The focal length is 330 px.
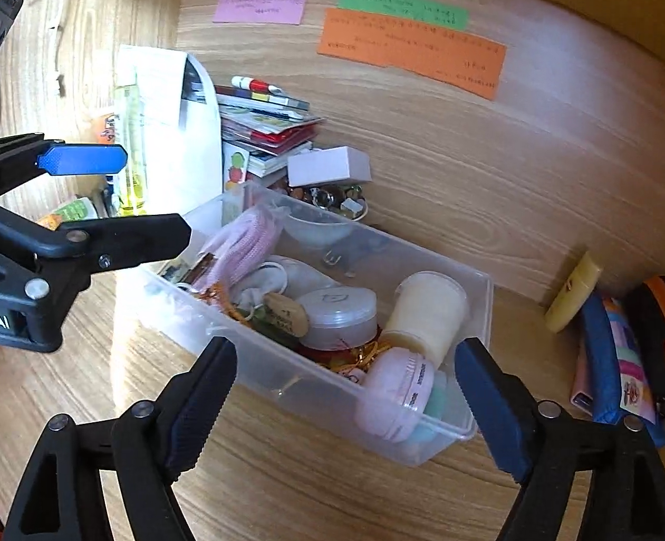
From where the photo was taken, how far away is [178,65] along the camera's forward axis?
21.2 centimetres

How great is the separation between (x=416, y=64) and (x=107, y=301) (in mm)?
396

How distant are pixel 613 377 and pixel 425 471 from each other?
0.618 feet

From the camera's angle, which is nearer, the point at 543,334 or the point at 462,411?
the point at 462,411

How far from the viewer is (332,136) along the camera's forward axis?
377 mm

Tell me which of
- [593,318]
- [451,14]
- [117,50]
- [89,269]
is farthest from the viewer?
[117,50]

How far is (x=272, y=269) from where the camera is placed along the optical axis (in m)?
0.260

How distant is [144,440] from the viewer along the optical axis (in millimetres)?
59

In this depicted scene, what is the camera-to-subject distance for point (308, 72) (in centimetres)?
34.3

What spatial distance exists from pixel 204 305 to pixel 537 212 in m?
0.345

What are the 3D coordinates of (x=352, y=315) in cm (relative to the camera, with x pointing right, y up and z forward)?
(1.4, -3.2, 22.9)

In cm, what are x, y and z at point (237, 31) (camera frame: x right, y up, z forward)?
(-13.3, 32.2, 34.3)

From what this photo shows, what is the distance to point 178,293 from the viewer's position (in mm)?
189

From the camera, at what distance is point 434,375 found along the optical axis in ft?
0.626

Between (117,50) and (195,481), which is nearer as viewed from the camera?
(195,481)

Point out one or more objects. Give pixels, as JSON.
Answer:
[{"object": "pink round case", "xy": [394, 396]}]

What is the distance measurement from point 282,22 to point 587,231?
0.444m

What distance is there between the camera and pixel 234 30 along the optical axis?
34.4cm
